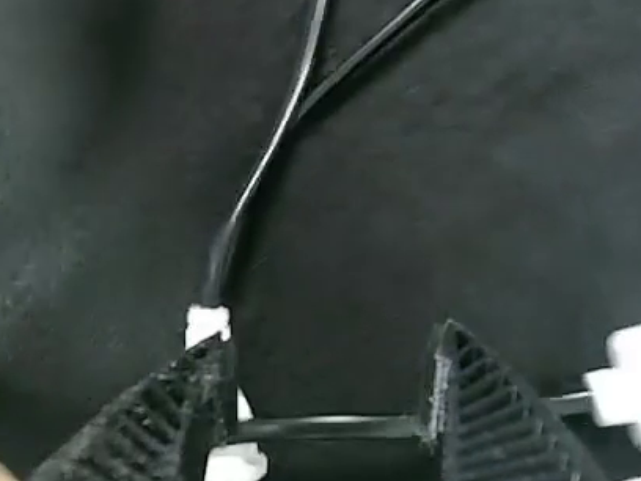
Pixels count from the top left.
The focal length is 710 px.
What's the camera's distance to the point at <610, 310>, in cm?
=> 16.6cm
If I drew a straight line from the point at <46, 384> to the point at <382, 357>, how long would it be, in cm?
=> 8.6cm
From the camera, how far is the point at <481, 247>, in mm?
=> 172mm
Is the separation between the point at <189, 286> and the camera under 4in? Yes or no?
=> No
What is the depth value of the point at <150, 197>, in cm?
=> 18.4cm
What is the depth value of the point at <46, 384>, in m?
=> 0.179m
